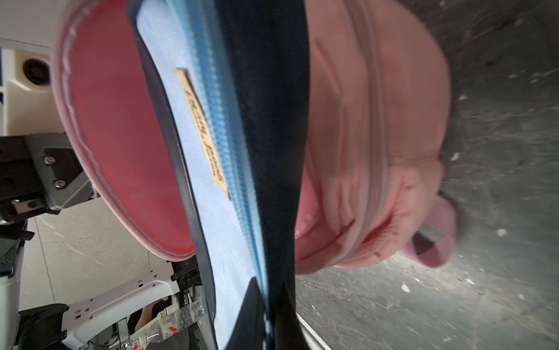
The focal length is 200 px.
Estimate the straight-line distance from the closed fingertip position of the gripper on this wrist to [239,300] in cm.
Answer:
3.0

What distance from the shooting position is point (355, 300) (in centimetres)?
26.0

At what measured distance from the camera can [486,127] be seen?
0.499ft

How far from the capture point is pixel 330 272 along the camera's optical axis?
28.7cm

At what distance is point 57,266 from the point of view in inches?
23.45

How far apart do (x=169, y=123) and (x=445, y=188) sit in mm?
232

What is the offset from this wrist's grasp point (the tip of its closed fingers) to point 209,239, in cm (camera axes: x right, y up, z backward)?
(-4.0, 0.9, -4.3)

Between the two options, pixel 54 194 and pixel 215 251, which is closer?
pixel 215 251

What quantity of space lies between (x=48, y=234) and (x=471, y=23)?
0.940m

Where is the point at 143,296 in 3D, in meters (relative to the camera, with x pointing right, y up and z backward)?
(-0.268, -0.243, -0.419)

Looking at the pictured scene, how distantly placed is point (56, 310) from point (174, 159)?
0.463 metres

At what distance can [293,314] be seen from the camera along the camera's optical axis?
0.069 meters

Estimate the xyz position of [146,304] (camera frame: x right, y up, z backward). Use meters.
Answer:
(-0.266, -0.264, -0.428)

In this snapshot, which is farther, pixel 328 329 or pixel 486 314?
pixel 328 329

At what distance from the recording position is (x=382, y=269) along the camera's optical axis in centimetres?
22.7

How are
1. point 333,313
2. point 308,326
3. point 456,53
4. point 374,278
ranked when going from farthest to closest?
1. point 308,326
2. point 333,313
3. point 374,278
4. point 456,53

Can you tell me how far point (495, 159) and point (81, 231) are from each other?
0.907 meters

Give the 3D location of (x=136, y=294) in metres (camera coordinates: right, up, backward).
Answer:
(-0.277, -0.234, -0.410)

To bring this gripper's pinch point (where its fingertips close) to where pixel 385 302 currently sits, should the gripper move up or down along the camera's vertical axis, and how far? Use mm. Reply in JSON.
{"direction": "down", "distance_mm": 88}

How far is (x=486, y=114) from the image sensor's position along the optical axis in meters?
0.151

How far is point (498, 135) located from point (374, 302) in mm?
200

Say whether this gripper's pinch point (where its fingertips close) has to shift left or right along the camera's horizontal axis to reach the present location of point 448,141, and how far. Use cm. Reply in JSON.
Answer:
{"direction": "right", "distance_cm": 15.7}

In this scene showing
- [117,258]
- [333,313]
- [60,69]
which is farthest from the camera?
[117,258]

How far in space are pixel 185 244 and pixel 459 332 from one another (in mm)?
264

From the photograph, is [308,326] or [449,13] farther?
[308,326]

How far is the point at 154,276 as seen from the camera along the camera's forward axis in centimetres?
44.7

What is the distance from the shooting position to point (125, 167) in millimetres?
164
